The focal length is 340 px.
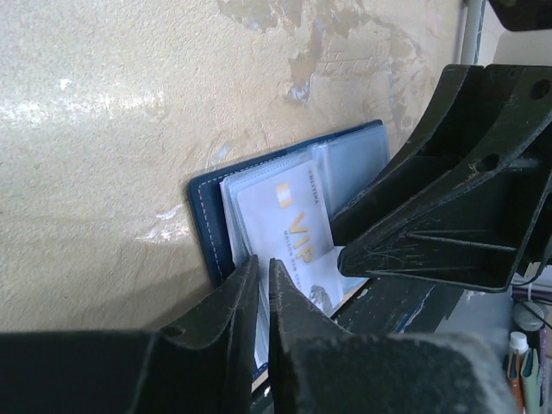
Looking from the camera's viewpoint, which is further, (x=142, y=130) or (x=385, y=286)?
(x=385, y=286)

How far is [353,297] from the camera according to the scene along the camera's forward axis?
0.24m

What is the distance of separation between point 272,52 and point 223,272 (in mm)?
111

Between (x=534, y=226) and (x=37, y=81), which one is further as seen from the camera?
(x=534, y=226)

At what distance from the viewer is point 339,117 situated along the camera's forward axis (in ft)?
0.69

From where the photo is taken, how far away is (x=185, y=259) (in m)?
0.14

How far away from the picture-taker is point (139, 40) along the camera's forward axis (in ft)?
0.39

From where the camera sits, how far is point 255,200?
150 mm

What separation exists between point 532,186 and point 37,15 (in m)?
0.19

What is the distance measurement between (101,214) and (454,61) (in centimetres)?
38.8

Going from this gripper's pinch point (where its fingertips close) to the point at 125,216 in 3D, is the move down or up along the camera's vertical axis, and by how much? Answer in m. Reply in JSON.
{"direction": "up", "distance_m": 0.022}

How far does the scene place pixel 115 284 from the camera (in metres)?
0.12

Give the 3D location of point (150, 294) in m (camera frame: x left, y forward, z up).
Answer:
(0.050, 0.128, -0.032)

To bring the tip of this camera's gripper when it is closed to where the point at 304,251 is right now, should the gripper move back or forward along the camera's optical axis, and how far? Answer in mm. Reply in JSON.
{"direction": "forward", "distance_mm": 27}

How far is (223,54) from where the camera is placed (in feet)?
0.48

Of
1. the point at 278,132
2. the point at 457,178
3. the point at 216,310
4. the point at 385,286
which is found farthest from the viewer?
the point at 385,286

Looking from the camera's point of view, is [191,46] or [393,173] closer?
[191,46]

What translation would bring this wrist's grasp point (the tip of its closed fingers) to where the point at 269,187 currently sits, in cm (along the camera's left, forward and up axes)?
(-0.3, 0.8, 3.5)

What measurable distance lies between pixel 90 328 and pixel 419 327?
0.941 feet

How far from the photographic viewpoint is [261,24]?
16.0cm

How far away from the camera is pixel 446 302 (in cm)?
36.7

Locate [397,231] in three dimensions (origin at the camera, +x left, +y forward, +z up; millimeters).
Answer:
(-54, 156, -10)

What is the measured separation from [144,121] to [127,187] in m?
0.03

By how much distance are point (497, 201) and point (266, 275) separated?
11.3 centimetres

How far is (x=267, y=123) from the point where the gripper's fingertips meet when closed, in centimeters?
7.0

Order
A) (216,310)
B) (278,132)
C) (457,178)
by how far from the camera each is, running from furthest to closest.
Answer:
(278,132) > (457,178) > (216,310)

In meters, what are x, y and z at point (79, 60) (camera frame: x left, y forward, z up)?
(0.064, 0.106, 0.047)
